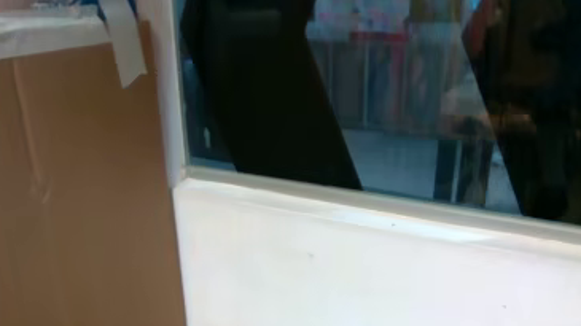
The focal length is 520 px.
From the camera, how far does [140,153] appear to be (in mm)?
751

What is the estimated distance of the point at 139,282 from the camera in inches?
30.62

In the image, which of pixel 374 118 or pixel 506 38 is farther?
pixel 374 118

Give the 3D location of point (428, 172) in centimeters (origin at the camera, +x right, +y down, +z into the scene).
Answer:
(18.4, 1.3, 68.1)

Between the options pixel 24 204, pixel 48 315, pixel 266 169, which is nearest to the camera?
pixel 24 204

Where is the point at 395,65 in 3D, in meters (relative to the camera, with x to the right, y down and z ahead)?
(0.135, -0.123, 0.667)

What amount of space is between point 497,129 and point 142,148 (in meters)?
0.483

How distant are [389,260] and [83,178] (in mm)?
410

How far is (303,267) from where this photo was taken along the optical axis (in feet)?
2.463

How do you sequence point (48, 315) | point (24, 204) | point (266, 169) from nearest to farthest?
point (24, 204) → point (48, 315) → point (266, 169)

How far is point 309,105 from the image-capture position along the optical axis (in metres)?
0.738

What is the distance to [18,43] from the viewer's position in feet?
1.875

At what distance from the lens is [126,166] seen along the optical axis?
731 mm

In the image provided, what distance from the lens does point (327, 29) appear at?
0.698 metres

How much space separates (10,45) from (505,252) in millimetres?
603

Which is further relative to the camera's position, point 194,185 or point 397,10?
point 194,185

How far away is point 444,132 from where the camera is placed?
65.9cm

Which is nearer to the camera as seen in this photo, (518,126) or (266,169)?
(518,126)

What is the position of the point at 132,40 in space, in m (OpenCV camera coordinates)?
(-0.212, -0.164, 0.717)

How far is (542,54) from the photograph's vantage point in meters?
0.585

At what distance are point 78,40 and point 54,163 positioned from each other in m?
0.150

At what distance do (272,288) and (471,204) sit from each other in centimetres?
32.3

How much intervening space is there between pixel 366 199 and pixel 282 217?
0.411ft
